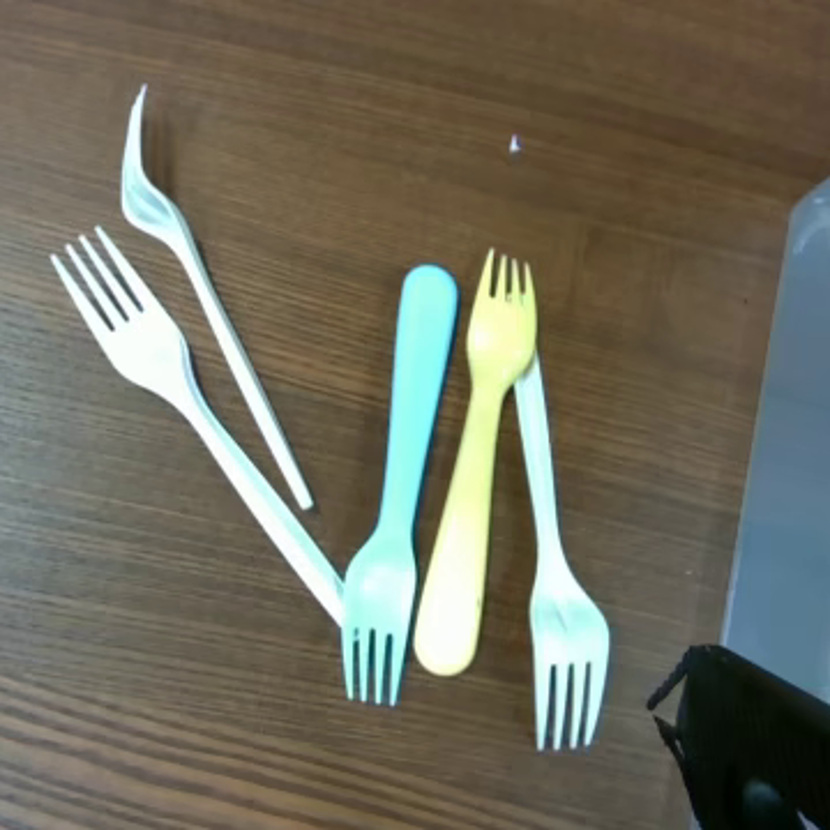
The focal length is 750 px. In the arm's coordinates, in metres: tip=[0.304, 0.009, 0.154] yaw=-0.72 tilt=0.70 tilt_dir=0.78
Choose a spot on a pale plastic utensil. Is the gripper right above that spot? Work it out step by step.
Pale plastic utensil: at (381, 568)
Where the gripper would land: (296, 630)
Gap right in the picture ≈ 0.030 m
Gap up in the picture ≈ 0.021 m
Picture right, in the arm's axes = (cos(yaw), sin(yaw)) = (cos(-0.72), sin(-0.72)) = (0.752, -0.659)
Picture up, in the arm's axes = (-sin(yaw), cos(yaw)) = (0.659, 0.752)
Move = gap right * picture right + gap up * picture up = 0.030 * (0.752, -0.659) + 0.021 * (0.659, 0.752) = (0.036, -0.004) m
New position = tip + move = (0.304, 0.009) + (0.036, -0.004) = (0.340, 0.005) m
Distance to move = sqrt(0.036^2 + (-0.004)^2) = 0.036 m
Lined up (within 0.02 m)? 0.036 >= 0.02, so no
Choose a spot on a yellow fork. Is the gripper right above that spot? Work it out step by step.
Yellow fork: at (503, 312)
Where the gripper would land: (296, 630)
Gap right in the picture ≈ 0.076 m
Gap up in the picture ≈ 0.116 m
Picture right, in the arm's axes = (cos(yaw), sin(yaw)) = (cos(-0.72), sin(-0.72)) = (0.752, -0.659)
Picture up, in the arm's axes = (-sin(yaw), cos(yaw)) = (0.659, 0.752)
Move = gap right * picture right + gap up * picture up = 0.076 * (0.752, -0.659) + 0.116 * (0.659, 0.752) = (0.134, 0.037) m
New position = tip + move = (0.304, 0.009) + (0.134, 0.037) = (0.438, 0.046) m
Distance to move = sqrt(0.134^2 + 0.037^2) = 0.139 m
Lined up (within 0.02 m)? 0.139 >= 0.02, so no
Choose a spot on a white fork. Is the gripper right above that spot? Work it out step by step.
White fork: at (570, 630)
Where the gripper would land: (296, 630)
Gap right in the picture ≈ 0.096 m
Gap up in the picture ≈ 0.001 m
Picture right, in the arm's axes = (cos(yaw), sin(yaw)) = (cos(-0.72), sin(-0.72)) = (0.752, -0.659)
Picture up, in the arm's axes = (-sin(yaw), cos(yaw)) = (0.659, 0.752)
Move = gap right * picture right + gap up * picture up = 0.096 * (0.752, -0.659) + 0.001 * (0.659, 0.752) = (0.073, -0.063) m
New position = tip + move = (0.304, 0.009) + (0.073, -0.063) = (0.377, -0.054) m
Distance to move = sqrt(0.073^2 + (-0.063)^2) = 0.096 m
Lined up (within 0.02 m)? 0.096 >= 0.02, so no
